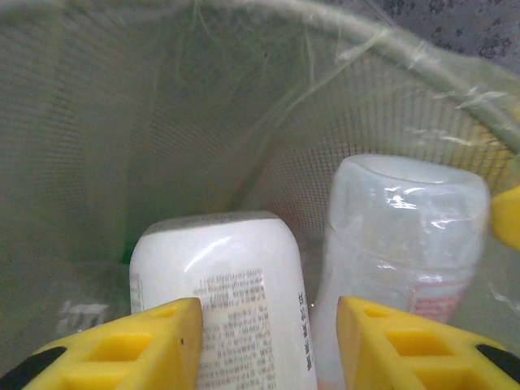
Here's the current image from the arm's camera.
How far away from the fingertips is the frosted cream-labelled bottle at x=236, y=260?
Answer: 21 millimetres
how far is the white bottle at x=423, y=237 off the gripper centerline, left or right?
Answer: right by 48 millimetres
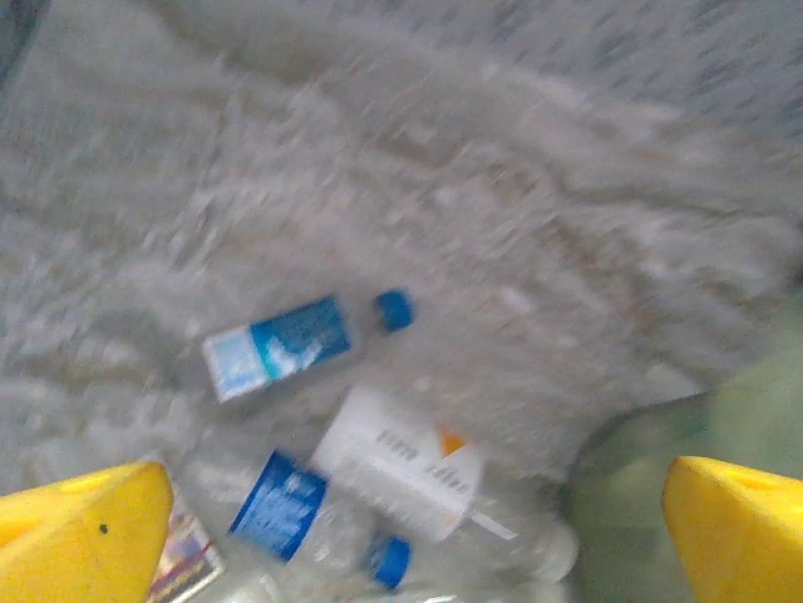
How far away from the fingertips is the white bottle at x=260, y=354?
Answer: 242 millimetres
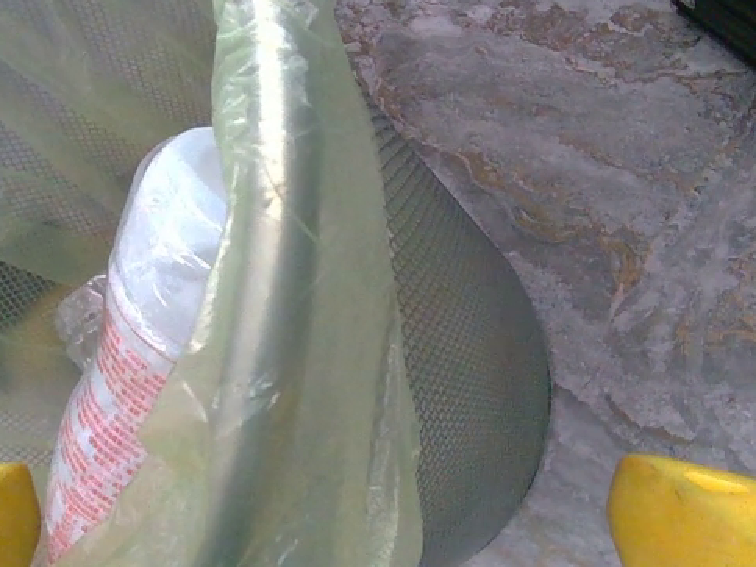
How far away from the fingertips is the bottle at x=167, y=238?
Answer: 52 millimetres
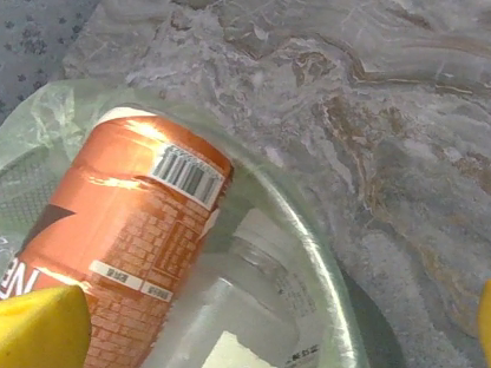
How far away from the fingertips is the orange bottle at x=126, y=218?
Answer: 76 millimetres
